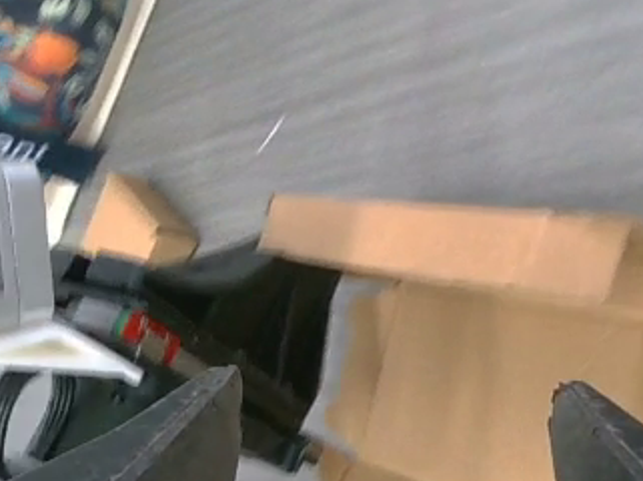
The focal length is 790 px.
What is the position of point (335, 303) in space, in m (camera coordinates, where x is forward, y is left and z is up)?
(0.382, -0.007, -0.031)

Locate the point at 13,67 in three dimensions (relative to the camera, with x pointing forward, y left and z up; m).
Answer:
(0.545, 0.200, 0.112)

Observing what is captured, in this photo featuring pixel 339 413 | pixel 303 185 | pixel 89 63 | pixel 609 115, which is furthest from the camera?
pixel 89 63

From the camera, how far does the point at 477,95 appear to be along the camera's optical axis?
338 mm

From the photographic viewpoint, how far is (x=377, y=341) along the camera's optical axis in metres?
0.358

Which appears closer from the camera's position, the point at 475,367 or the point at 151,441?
the point at 151,441

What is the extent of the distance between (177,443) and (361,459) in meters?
0.256

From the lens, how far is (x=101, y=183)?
0.579m

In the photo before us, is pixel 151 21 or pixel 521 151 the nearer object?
pixel 521 151

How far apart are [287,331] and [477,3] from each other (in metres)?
0.168

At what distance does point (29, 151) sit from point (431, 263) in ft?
1.358

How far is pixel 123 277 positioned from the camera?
236mm

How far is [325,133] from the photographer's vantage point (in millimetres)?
407

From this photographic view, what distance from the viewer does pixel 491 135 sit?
32.9 cm

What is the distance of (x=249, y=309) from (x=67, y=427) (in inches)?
2.87

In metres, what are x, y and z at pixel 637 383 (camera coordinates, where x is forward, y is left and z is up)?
(0.263, -0.111, -0.050)

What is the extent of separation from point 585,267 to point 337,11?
252 mm

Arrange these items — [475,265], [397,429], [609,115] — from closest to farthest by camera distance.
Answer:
[475,265] < [609,115] < [397,429]

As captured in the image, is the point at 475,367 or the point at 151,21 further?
the point at 151,21

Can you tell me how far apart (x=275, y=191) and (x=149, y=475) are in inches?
13.14

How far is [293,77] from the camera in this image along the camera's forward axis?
1.423ft

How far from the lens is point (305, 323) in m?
0.304

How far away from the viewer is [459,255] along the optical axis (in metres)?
0.232
